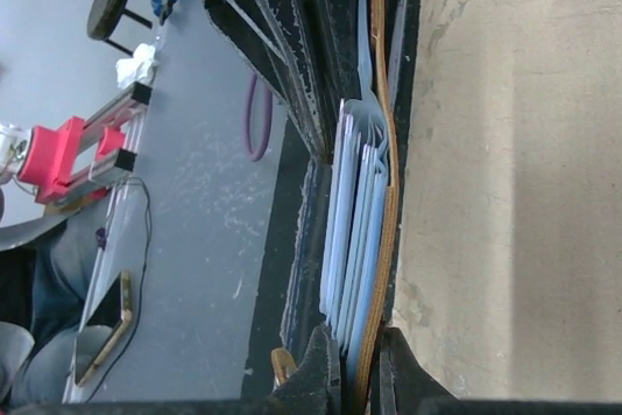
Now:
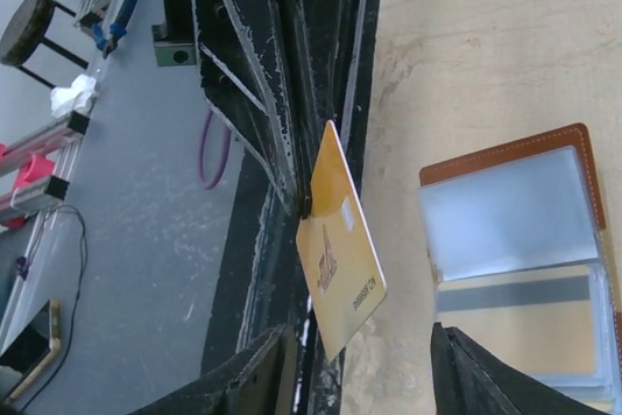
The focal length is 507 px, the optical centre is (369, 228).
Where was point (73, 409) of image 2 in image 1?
[143, 381]
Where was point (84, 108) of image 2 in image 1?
[146, 79]
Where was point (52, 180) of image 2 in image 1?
[121, 152]
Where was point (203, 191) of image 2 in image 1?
[249, 161]
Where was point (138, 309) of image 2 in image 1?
[194, 284]
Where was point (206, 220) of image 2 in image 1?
[253, 192]
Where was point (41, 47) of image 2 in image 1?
[124, 18]
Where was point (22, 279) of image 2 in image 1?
[102, 250]
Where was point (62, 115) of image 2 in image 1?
[127, 87]
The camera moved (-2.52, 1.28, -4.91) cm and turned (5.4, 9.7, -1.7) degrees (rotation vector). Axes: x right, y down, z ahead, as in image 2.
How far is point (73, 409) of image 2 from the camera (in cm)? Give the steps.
In image 1: (143, 381)
Lens distortion: small
Without the rotation = (143, 381) rotated by (-5.4, -9.7, 1.7) degrees = (14, 444)
Disparity in x = 14 - 73 = -59 px
Pixels from centre = 14 - 369 = -355 px
Depth = (focal length · move right - pixels from centre · move ahead) / disparity = (507 · (-2.52) - (-355) · (-4.91)) / (-59) = (-1277.64 - 1743.05) / (-59) = -3020.69 / (-59) = 51.2 cm
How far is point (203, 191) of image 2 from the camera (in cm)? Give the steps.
In image 1: (249, 161)
Lens distortion: small
Without the rotation = (249, 161) rotated by (-5.4, -9.7, 1.7) degrees = (157, 202)
Disparity in x = 157 - 203 = -46 px
Pixels from centre = 157 - 369 = -212 px
Depth = (focal length · move right - pixels from centre · move ahead) / disparity = (507 · (-2.52) - (-212) · (-4.91)) / (-46) = (-1277.64 - 1040.92) / (-46) = -2318.56 / (-46) = 50.4 cm
